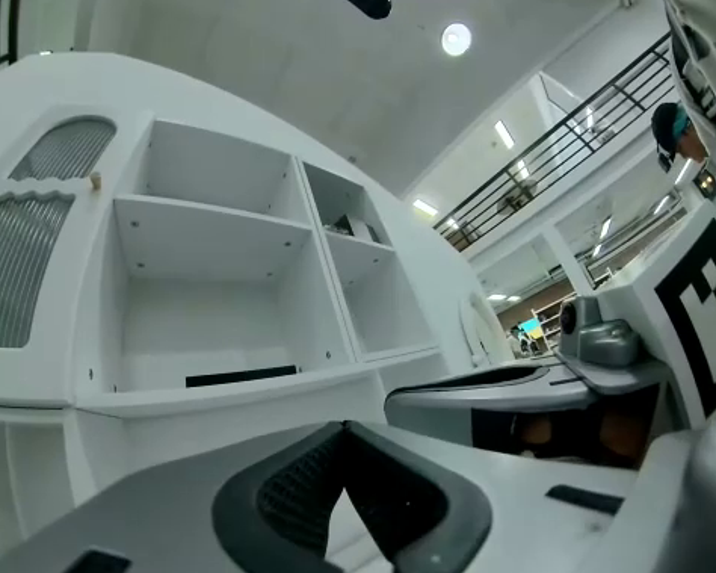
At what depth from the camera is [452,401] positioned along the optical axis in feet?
0.310

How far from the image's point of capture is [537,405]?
0.230 feet

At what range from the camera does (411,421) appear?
11.0 cm

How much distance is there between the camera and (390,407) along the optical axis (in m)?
0.123

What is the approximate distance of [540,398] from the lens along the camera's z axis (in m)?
0.072

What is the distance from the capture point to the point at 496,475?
49 millimetres

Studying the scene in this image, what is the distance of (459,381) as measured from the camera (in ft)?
0.445

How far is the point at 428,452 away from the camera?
6.9 cm

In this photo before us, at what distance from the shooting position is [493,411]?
0.080 meters
